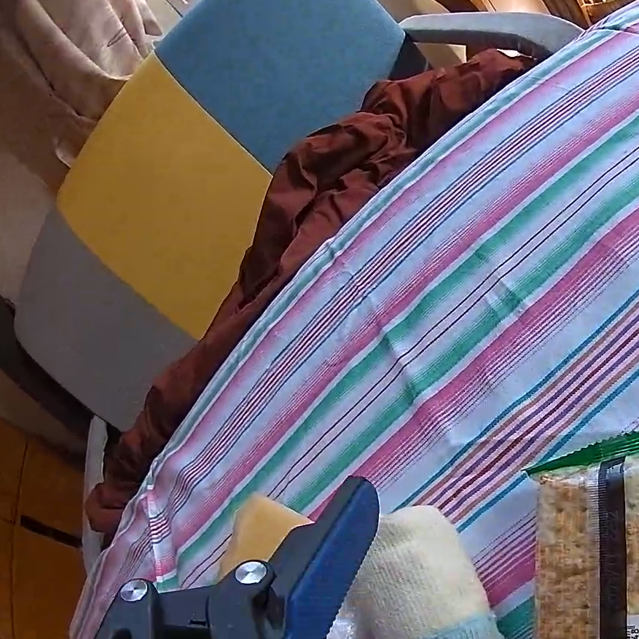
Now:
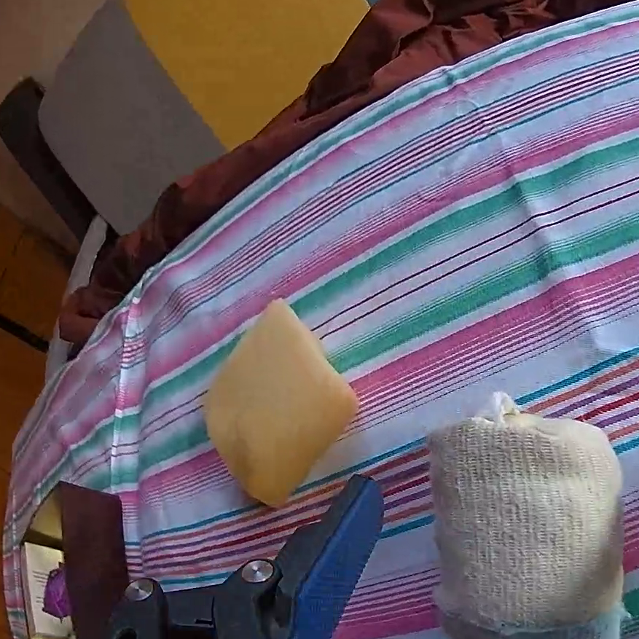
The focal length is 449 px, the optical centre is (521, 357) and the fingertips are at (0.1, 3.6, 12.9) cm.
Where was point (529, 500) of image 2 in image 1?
[388, 561]
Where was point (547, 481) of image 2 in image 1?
[394, 547]
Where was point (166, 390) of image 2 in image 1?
[191, 552]
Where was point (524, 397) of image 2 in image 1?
[413, 494]
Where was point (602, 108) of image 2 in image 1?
[434, 247]
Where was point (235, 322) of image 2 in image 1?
[228, 489]
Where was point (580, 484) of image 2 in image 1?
[412, 543]
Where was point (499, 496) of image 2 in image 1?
[372, 566]
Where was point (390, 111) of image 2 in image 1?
[296, 293]
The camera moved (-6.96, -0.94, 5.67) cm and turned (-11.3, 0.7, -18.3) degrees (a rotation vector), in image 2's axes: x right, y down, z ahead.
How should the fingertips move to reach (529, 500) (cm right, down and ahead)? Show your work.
Same point in image 1: (388, 561)
Lens distortion: too large to triangulate
Estimated depth ≈ 10.8 cm
Right of the camera ≈ 0.2 cm
Down from the camera ≈ 3.6 cm
From the fingertips = (right, down, depth) - fingertips = (0.2, 3.6, 10.8) - (0.1, 3.6, 12.9) = (0.1, 0.0, -2.1) cm
Between the fingers? yes
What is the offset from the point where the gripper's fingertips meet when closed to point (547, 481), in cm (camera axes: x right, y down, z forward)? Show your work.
Same point in image 1: (394, 547)
Lens distortion: too large to triangulate
Estimated depth ≈ 11.1 cm
Right of the camera = (x - centre x) × depth / focal length = (547 - 521) × 11.1 / 449 = 0.6 cm
Down from the camera = (y - centre y) × depth / focal length = (481 - 357) × 11.1 / 449 = 3.1 cm
From the fingertips = (right, down, depth) - fingertips = (0.6, 3.1, 11.1) - (0.1, 3.6, 12.9) = (0.5, -0.5, -1.8) cm
Between the fingers? yes
